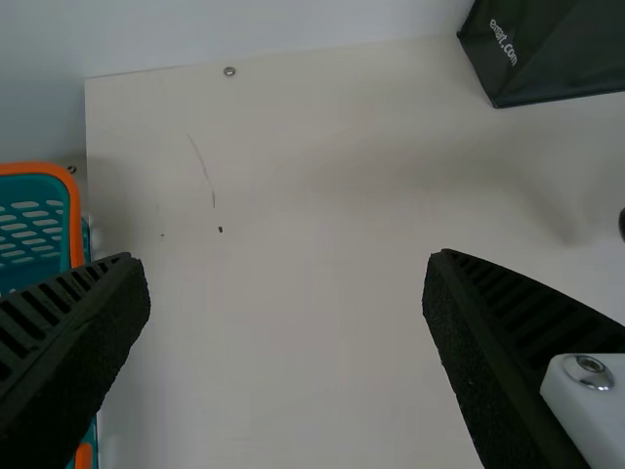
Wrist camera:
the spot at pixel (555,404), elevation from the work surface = 303 mm
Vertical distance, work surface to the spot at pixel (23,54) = 43 mm
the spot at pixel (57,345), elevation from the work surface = 289 mm
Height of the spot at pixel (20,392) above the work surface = 297 mm
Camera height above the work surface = 370 mm
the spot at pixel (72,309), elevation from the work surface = 282 mm
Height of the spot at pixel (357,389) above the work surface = 0 mm
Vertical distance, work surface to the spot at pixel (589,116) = 0 mm
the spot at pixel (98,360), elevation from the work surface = 277 mm
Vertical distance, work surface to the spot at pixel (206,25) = 52 mm
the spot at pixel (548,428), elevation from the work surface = 304 mm
